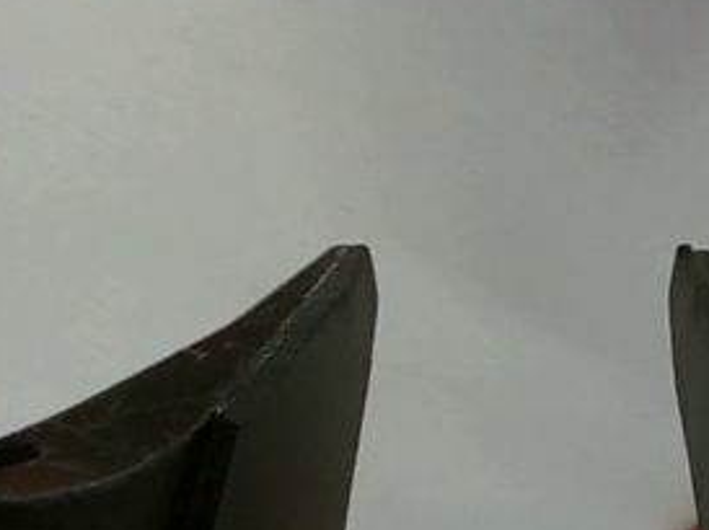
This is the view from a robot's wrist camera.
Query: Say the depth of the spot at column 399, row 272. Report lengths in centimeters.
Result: From the viewpoint of this photo, the spot at column 399, row 272 is 27.5 cm away.
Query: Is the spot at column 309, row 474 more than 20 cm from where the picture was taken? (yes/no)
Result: No
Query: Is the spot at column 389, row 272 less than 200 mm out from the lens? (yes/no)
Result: No
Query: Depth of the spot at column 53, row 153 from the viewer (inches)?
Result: In this image, the depth of the spot at column 53, row 153 is roughly 10.0 in.
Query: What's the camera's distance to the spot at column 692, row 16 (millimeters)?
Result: The estimated depth of the spot at column 692, row 16 from the camera is 224 mm.
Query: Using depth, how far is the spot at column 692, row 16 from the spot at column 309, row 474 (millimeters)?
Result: Measured point to point, the spot at column 692, row 16 and the spot at column 309, row 474 are 157 mm apart.
